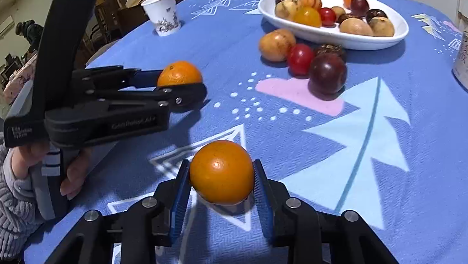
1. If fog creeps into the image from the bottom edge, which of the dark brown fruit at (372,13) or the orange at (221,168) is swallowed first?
the orange
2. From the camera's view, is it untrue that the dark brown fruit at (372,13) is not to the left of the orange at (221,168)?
no
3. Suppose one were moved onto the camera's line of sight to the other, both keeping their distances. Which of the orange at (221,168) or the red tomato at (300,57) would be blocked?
the red tomato
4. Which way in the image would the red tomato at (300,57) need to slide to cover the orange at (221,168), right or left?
left
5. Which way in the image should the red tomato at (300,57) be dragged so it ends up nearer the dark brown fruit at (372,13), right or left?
right
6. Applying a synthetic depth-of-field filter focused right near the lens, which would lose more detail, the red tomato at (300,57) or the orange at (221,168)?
the red tomato
